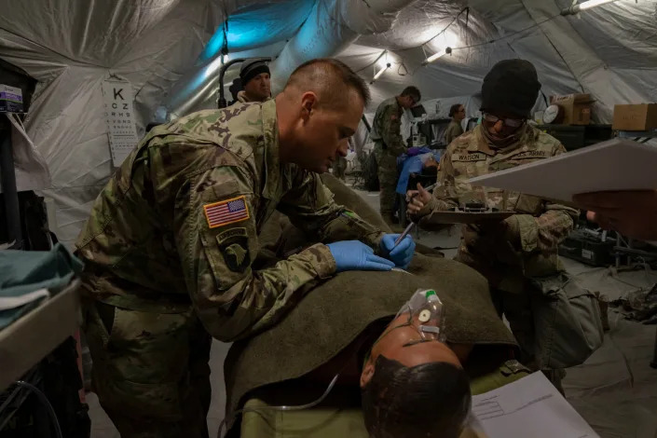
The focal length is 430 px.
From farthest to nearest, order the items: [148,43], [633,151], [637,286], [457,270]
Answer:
[637,286]
[148,43]
[457,270]
[633,151]

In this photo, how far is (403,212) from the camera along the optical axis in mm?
5348

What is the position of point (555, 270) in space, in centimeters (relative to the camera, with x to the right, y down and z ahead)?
(94, 21, 178)

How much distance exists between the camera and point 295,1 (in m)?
5.33

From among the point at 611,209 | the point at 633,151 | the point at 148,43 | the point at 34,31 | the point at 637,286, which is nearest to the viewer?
the point at 633,151

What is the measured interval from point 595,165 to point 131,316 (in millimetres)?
1192

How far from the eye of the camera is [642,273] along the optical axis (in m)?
3.82

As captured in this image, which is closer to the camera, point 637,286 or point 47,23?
point 47,23

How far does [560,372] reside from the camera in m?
1.93

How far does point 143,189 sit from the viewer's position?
3.76 feet

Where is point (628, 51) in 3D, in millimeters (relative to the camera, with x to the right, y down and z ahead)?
(2761, -1539, 3971)

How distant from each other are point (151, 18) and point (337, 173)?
568 centimetres

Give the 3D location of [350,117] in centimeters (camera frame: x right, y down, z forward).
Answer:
(7, -30, 126)

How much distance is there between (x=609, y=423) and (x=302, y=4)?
5.29 m

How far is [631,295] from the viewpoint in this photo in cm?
333

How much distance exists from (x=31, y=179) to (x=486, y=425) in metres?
1.79

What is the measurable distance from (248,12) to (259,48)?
2182 mm

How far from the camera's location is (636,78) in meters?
4.20

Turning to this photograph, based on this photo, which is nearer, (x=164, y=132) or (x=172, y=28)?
(x=164, y=132)

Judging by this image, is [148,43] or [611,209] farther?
[148,43]

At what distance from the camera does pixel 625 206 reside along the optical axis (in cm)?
95

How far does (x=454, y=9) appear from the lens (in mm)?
4953

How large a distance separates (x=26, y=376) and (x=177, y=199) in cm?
98
